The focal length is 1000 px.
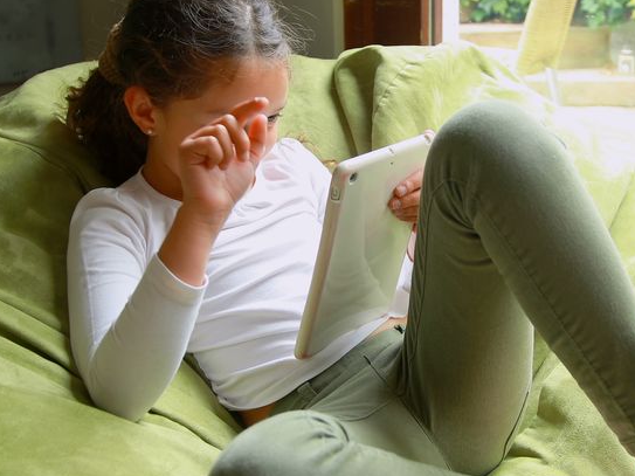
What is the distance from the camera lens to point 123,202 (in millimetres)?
1234

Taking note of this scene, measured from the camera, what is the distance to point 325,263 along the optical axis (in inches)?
41.8

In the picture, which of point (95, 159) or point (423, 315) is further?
point (95, 159)

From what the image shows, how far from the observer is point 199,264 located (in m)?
1.04

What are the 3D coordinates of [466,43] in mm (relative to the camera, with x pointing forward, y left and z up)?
(1658, -248, 324)

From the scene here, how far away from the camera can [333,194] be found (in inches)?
41.0

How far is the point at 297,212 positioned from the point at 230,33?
27 cm

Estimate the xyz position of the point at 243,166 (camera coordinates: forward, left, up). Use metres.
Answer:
(1.07, 0.08, 0.08)

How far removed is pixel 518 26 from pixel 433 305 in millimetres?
1080

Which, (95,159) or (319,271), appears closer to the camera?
(319,271)

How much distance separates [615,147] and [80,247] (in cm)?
116

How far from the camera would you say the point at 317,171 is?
1440 millimetres

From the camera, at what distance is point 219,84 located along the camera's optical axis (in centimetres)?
119

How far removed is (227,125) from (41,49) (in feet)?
5.59

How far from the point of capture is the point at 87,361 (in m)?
1.10

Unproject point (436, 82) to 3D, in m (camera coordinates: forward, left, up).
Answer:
(1.57, -0.19, 0.25)

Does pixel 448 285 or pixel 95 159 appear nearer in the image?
pixel 448 285

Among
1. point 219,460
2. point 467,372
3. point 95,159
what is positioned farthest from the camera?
point 95,159

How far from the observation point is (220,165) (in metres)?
1.05

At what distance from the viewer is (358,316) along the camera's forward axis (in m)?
1.19

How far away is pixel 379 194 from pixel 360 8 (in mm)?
1096

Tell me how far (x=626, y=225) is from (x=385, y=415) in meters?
0.57

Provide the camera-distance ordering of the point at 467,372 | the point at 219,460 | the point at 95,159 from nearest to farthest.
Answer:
the point at 219,460 < the point at 467,372 < the point at 95,159
